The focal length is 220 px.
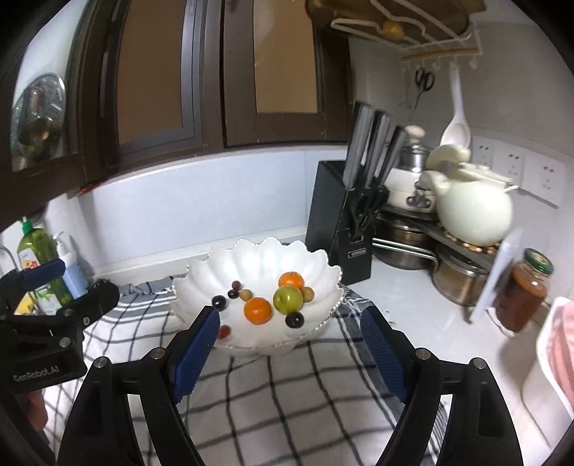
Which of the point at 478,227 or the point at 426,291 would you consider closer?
the point at 478,227

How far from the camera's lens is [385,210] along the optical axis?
44.5cm

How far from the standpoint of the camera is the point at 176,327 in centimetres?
33.7

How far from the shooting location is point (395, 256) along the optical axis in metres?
0.468

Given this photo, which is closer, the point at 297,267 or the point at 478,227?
the point at 478,227

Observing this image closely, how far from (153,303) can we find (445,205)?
0.593 m

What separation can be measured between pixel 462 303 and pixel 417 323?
0.413 ft

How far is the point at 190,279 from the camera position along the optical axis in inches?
14.86

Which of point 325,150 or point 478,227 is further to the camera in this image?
point 325,150

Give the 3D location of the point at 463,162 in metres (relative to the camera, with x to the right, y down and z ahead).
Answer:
(0.264, -0.130, 0.243)

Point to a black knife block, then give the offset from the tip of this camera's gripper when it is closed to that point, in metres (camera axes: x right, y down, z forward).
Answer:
[341, 222], offset (0.086, -0.078, 0.243)

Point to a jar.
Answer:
(524, 290)

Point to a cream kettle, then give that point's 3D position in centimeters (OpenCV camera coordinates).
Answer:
(474, 212), at (29.0, -5.5, 25.8)

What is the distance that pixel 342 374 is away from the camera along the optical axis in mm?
259

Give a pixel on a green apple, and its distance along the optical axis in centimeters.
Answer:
(288, 299), 33.9 centimeters

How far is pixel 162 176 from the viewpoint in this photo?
39.2cm

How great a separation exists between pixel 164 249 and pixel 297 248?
1.019 ft

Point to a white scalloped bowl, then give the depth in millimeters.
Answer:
(266, 258), 468 millimeters

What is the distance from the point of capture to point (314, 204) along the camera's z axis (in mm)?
449

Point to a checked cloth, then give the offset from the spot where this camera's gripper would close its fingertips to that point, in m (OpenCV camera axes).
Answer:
[287,387], offset (-0.005, 0.146, 0.116)

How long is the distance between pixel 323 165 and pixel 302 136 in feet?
0.671

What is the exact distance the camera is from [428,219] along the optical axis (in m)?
0.388

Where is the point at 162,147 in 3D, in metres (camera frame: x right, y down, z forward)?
(-0.341, -0.266, 0.477)
